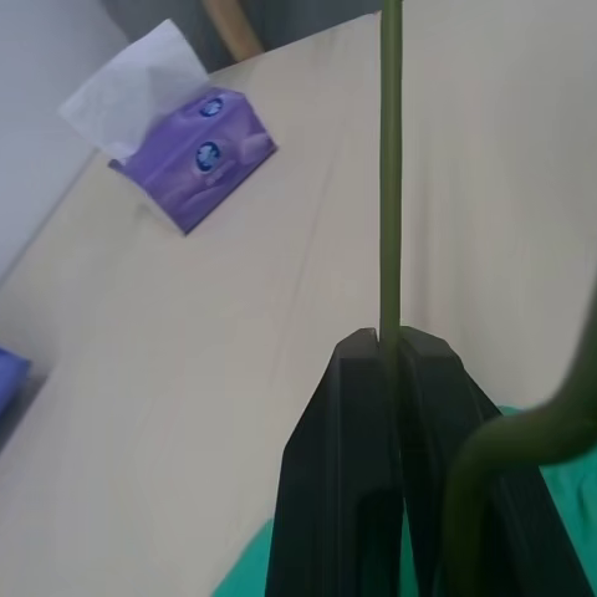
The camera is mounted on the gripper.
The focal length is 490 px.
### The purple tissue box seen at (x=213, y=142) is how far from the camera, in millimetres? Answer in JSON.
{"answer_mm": 398}

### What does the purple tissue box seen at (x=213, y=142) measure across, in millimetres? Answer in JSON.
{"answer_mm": 78}

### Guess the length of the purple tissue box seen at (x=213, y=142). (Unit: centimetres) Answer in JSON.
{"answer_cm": 11.1}

